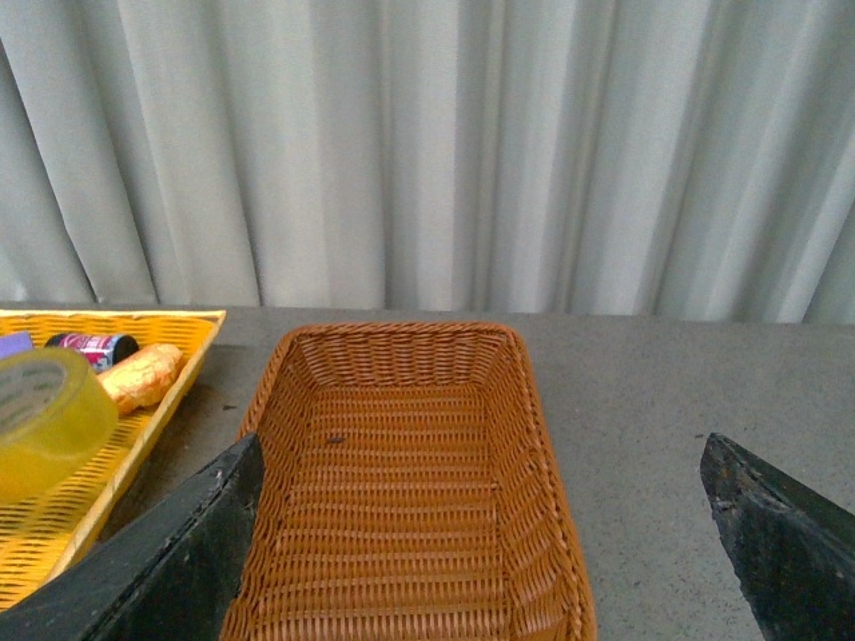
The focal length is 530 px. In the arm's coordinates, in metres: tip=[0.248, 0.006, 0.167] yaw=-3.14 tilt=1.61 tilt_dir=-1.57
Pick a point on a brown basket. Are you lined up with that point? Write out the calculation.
Brown basket: pixel (414, 520)
Spot straight below the gripper: below the image
Offset right in the image ≈ -0.024 m
Offset up in the image ≈ 0.214 m
Image right, in the arm's axes = (cos(yaw), sin(yaw)) = (cos(-3.14), sin(-3.14)) = (-1.000, -0.002)
Image up, in the arm's axes = (-sin(yaw), cos(yaw)) = (0.002, -1.000)
Move = offset right × image right + offset up × image up = -0.024 × (-1.000, -0.002) + 0.214 × (0.002, -1.000) = (0.024, -0.214) m
New position = tip + move = (0.248, 0.006) + (0.024, -0.214) = (0.272, -0.208) m
Distance to move = √(0.024² + (-0.214)²) = 0.215 m
Lined up (within 0.02 m)? 0.215 ≥ 0.02, so no
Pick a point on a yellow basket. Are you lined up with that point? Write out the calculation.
Yellow basket: pixel (48, 530)
Spot straight below the gripper: below the image
Offset right in the image ≈ -0.305 m
Offset up in the image ≈ 0.205 m
Image right, in the arm's axes = (cos(yaw), sin(yaw)) = (cos(-3.14), sin(-3.14)) = (-1.000, -0.002)
Image up, in the arm's axes = (-sin(yaw), cos(yaw)) = (0.002, -1.000)
Move = offset right × image right + offset up × image up = -0.305 × (-1.000, -0.002) + 0.205 × (0.002, -1.000) = (0.305, -0.204) m
New position = tip + move = (0.248, 0.006) + (0.305, -0.204) = (0.553, -0.198) m
Distance to move = √(0.305² + (-0.204)²) = 0.367 m
Lined up (within 0.02 m)? 0.367 ≥ 0.02, so no
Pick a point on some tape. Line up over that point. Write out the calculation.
Tape: pixel (58, 413)
Spot straight below the gripper: below the image
Offset right in the image ≈ -0.260 m
Offset up in the image ≈ 0.206 m
Image right, in the arm's axes = (cos(yaw), sin(yaw)) = (cos(-3.14), sin(-3.14)) = (-1.000, -0.002)
Image up, in the arm's axes = (-sin(yaw), cos(yaw)) = (0.002, -1.000)
Move = offset right × image right + offset up × image up = -0.260 × (-1.000, -0.002) + 0.206 × (0.002, -1.000) = (0.260, -0.205) m
New position = tip + move = (0.248, 0.006) + (0.260, -0.205) = (0.508, -0.199) m
Distance to move = √(0.260² + (-0.205)²) = 0.331 m
Already lined up (within 0.02 m)? 0.331 ≥ 0.02, so no
